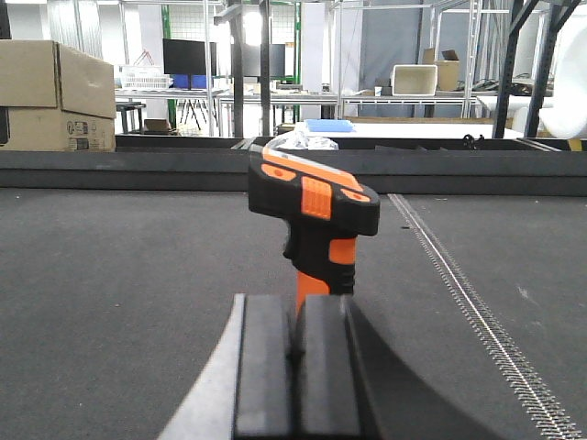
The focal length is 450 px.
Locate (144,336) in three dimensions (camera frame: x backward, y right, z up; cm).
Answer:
(-42.8, -13.8, -12.1)

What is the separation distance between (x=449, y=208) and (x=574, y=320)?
0.385m

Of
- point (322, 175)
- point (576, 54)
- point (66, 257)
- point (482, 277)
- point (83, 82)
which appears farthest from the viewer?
point (576, 54)

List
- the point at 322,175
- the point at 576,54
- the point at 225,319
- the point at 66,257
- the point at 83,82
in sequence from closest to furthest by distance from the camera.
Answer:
the point at 322,175 < the point at 225,319 < the point at 66,257 < the point at 83,82 < the point at 576,54

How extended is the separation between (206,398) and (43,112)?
3.379ft

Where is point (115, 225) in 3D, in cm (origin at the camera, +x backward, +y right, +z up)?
(-72.9, -28.3, -2.9)

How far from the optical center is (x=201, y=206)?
0.828 metres

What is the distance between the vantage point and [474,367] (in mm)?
390

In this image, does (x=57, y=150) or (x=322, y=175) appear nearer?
(x=322, y=175)

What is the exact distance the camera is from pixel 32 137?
965 millimetres

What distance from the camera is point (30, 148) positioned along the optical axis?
3.184 feet

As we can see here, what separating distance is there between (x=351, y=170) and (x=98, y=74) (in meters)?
0.669

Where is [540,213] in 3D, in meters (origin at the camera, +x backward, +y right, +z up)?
(-0.805, 0.437, -0.009)

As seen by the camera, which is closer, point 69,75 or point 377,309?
point 377,309

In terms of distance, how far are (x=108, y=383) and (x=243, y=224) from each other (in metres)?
0.397

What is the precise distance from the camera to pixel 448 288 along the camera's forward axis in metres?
0.529

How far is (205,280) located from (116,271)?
118mm

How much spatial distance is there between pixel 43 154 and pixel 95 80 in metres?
0.259

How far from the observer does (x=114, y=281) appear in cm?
54.0

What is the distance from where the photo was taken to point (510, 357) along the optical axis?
0.404 m

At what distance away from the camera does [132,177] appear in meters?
0.941

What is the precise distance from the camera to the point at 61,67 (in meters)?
0.947

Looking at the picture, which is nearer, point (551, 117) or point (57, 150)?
point (57, 150)
